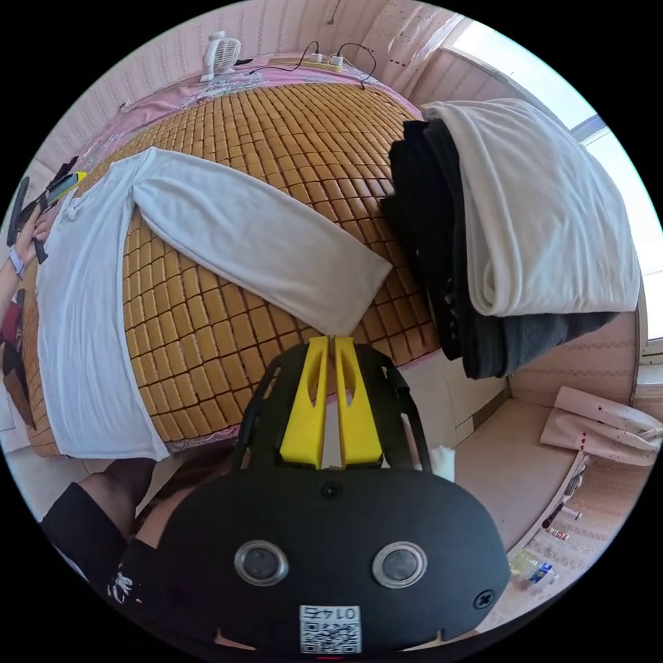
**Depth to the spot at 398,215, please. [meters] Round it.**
0.21 m

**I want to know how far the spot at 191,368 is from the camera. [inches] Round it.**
7 in

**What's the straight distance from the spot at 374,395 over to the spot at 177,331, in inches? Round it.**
8 in

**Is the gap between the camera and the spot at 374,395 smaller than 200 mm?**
Yes

